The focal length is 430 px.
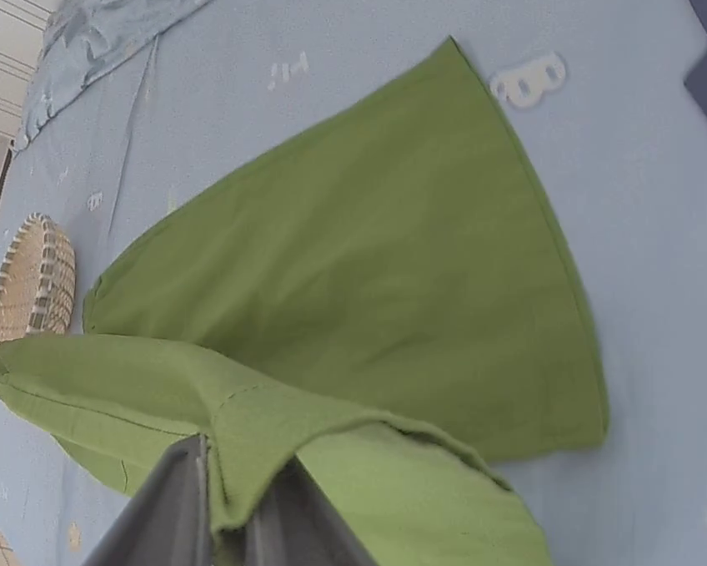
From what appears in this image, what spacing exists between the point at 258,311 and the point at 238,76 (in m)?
0.28

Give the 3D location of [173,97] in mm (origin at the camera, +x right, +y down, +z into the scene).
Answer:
(-232, -249, 509)

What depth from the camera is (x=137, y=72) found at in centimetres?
60.3

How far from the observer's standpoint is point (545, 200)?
0.822 feet

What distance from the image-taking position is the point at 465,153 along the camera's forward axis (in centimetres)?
27.3

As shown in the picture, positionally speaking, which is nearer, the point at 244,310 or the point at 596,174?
the point at 596,174

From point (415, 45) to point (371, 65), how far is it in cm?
4.1

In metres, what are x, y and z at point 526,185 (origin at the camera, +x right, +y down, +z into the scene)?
(0.104, -0.054, 0.256)

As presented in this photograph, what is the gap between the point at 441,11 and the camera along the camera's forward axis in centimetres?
30.5

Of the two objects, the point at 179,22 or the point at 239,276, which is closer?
the point at 239,276

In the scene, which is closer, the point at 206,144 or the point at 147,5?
the point at 206,144

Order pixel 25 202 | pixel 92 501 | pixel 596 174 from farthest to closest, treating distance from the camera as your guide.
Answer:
pixel 25 202, pixel 92 501, pixel 596 174

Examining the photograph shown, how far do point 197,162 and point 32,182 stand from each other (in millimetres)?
737

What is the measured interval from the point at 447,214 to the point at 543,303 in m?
0.08

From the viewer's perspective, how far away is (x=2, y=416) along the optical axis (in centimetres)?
64.9

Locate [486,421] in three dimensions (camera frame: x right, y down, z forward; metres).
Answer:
(0.074, 0.075, 0.240)

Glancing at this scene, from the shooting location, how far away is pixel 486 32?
0.929 feet

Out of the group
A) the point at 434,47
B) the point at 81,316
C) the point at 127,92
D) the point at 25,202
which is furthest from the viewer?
the point at 25,202

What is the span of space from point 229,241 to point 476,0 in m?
0.28

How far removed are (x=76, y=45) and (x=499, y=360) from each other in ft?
3.12

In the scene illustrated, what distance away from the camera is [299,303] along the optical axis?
31.1 cm

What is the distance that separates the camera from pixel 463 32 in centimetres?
29.3

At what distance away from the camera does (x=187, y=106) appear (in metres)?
0.48
